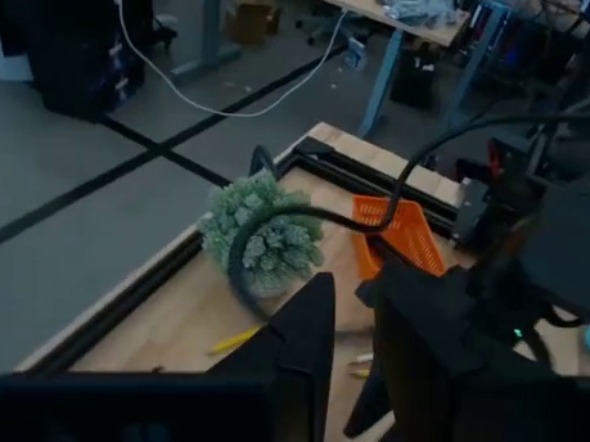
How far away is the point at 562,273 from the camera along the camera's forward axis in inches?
7.53

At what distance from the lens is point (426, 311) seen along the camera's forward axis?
0.261 feet

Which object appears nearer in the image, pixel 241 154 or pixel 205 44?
pixel 241 154

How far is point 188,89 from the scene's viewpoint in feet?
8.760

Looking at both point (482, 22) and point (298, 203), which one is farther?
point (482, 22)

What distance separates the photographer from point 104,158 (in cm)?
197.4

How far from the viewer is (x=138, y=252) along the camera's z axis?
159.7 centimetres

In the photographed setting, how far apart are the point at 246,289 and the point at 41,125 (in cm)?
202.1

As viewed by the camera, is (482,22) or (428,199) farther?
(482,22)

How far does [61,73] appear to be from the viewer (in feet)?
6.646

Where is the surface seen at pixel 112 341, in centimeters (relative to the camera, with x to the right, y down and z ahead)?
(-19.7, 13.0, 46.2)

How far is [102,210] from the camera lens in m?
1.722

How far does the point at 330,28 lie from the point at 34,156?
9.047 feet

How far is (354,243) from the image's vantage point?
0.637 m

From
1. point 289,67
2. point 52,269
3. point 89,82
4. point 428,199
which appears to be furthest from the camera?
point 289,67

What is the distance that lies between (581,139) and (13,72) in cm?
267.8

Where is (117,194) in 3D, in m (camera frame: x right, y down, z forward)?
(-0.747, -0.111, 1.813)

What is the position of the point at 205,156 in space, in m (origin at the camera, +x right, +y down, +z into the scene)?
(-0.459, -0.333, 2.181)

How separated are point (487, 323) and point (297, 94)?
2838mm

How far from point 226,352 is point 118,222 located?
137.2 centimetres

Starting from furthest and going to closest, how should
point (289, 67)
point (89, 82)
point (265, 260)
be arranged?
point (289, 67)
point (89, 82)
point (265, 260)

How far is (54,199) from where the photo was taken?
1716mm

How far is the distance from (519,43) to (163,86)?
7.746 feet
